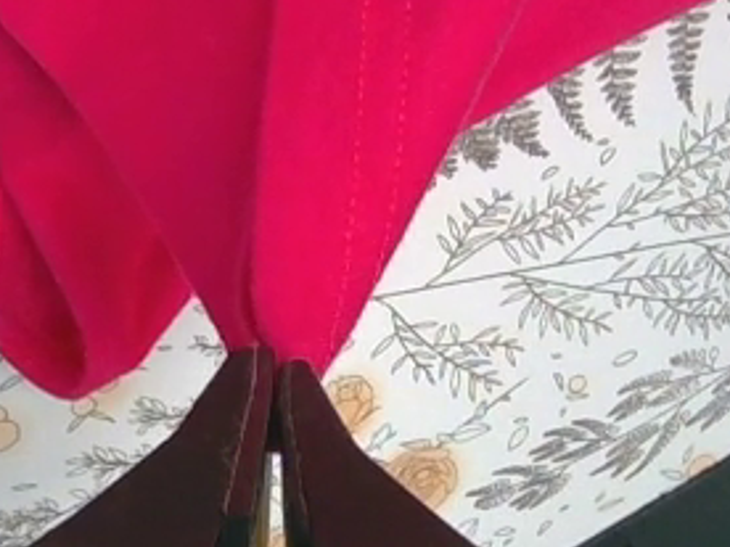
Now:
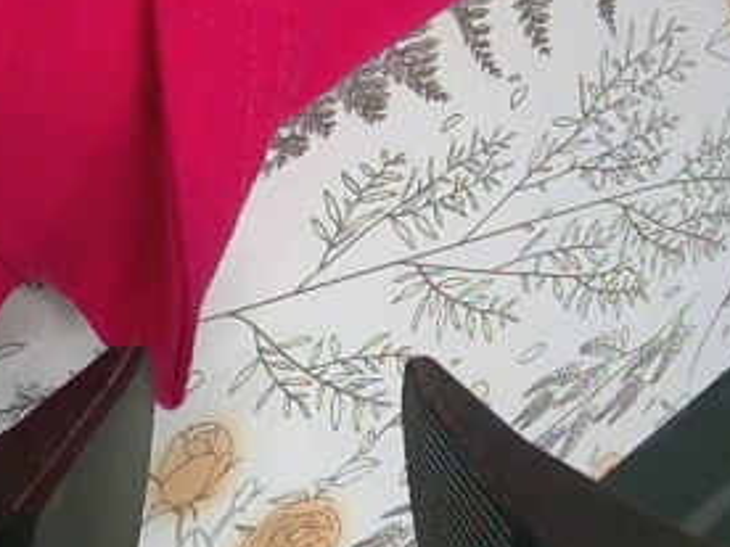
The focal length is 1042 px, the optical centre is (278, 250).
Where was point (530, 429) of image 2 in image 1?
[625, 422]
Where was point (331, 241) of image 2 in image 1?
[453, 253]
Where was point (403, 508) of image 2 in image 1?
[510, 470]
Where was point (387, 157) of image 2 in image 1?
[498, 194]
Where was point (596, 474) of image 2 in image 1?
[690, 472]
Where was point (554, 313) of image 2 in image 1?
[644, 328]
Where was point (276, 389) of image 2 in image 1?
[408, 359]
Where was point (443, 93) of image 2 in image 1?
[543, 151]
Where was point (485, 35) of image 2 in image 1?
[578, 109]
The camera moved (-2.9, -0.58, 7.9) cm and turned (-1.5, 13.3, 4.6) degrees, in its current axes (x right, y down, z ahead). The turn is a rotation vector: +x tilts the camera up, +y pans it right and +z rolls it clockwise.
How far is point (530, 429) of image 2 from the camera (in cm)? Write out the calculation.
Same point in image 1: (625, 422)
Lens distortion: small
With the camera's turn undone = (625, 422) rotated by (1.5, -13.3, -4.6) degrees = (382, 369)
Shift in x = 382 - 530 = -148 px
Pixels from centre = 382 - 278 = 104 px
Depth = (focal length * move right - pixels from centre * move ahead) / shift = (1042 * (-2.9) - 104 * 7.9) / (-148) = (-3021.8 - 821.6) / (-148) = -3843.4 / (-148) = 26.0 cm
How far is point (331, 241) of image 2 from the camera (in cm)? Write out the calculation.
Same point in image 1: (453, 253)
Lens distortion: small
With the camera's turn undone = (453, 253) rotated by (1.5, -13.3, -4.6) degrees = (208, 222)
Shift in x = 208 - 331 = -123 px
Pixels from centre = 208 - 278 = -70 px
Depth = (focal length * move right - pixels from centre * move ahead) / shift = (1042 * (-2.9) - (-70) * 7.9) / (-123) = (-3021.8 - (-553)) / (-123) = -2468.8 / (-123) = 20.1 cm
